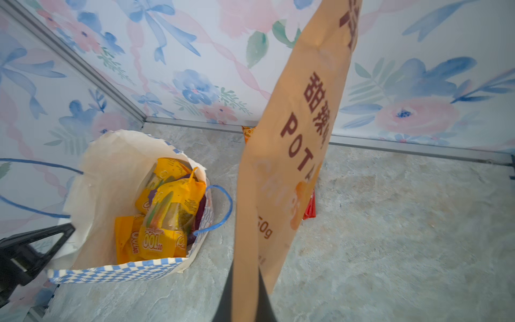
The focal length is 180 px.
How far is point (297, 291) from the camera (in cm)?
41.0
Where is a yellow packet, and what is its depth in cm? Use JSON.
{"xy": [169, 220], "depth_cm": 35.4}
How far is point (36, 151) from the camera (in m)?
0.56
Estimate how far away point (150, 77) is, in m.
0.59
